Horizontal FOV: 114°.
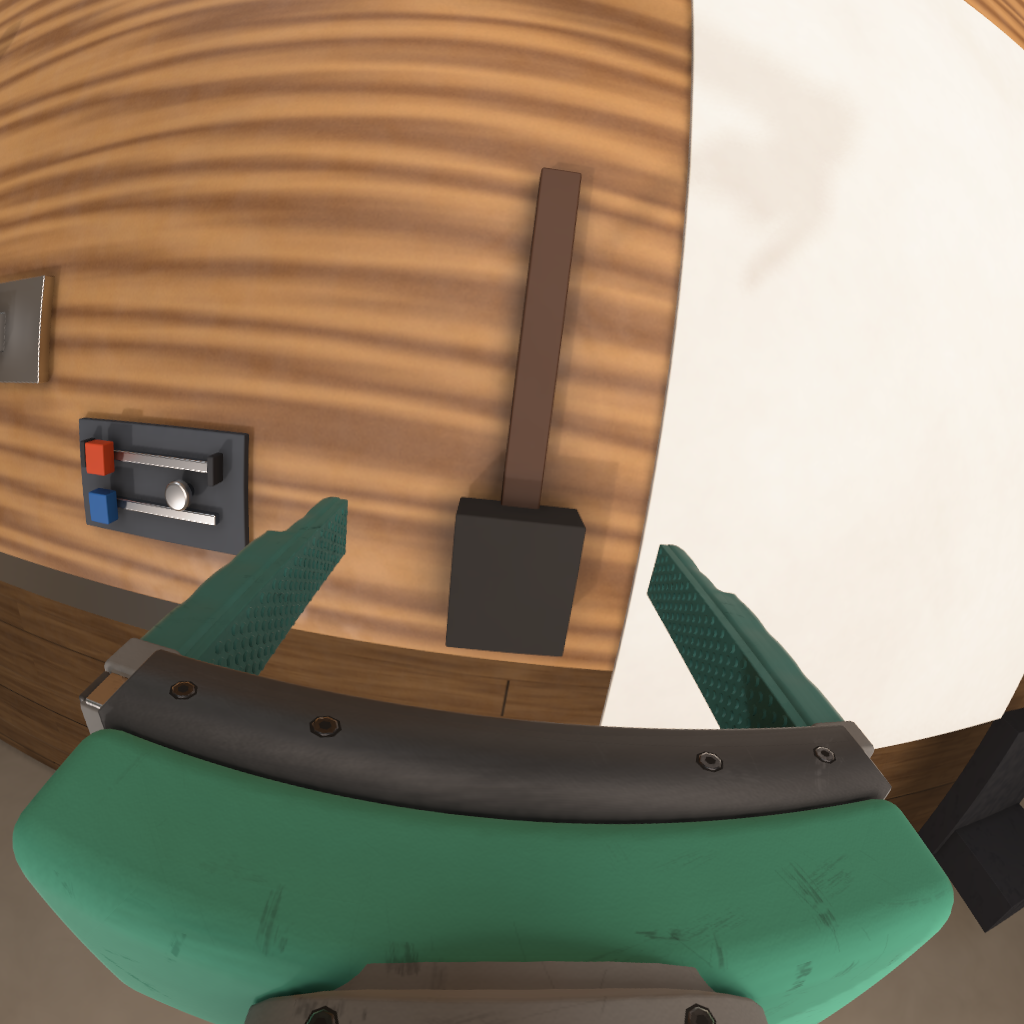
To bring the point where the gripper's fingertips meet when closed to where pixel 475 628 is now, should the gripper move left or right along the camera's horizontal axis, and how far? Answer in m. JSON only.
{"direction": "left", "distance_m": 0.029}

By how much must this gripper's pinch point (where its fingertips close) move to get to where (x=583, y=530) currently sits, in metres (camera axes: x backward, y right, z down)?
(-0.219, 0.064, 0.000)

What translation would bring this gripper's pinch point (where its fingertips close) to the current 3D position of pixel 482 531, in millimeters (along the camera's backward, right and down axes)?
(-217, -20, 1)

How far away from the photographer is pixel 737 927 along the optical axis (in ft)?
0.132

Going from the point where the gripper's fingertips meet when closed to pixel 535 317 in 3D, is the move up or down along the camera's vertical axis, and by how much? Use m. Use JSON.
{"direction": "up", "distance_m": 0.179}

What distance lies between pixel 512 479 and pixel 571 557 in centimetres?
8.6

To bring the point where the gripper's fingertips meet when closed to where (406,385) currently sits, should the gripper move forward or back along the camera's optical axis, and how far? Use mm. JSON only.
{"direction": "forward", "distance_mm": 244}

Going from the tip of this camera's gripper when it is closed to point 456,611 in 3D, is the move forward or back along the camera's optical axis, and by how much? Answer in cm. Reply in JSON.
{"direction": "forward", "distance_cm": 24.0}

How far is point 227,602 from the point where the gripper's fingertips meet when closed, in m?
0.118

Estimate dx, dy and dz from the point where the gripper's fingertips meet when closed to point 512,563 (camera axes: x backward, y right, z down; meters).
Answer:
(-0.227, 0.004, 0.029)

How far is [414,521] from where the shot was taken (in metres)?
0.492

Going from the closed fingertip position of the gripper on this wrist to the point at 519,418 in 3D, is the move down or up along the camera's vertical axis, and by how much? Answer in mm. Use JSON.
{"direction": "up", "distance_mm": 96}

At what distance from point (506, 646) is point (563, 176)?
422mm

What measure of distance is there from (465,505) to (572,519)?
9.4 centimetres

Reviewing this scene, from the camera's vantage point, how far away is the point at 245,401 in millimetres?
450

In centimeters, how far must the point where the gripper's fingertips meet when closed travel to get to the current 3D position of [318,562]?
7.4

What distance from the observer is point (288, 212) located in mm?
396

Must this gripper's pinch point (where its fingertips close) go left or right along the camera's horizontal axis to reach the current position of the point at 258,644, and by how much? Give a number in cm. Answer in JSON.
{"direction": "left", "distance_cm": 6.2}

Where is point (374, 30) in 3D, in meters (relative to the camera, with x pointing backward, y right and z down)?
(-0.336, -0.137, -0.479)

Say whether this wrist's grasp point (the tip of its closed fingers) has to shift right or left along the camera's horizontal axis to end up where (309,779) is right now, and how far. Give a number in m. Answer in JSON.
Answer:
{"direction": "left", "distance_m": 0.022}
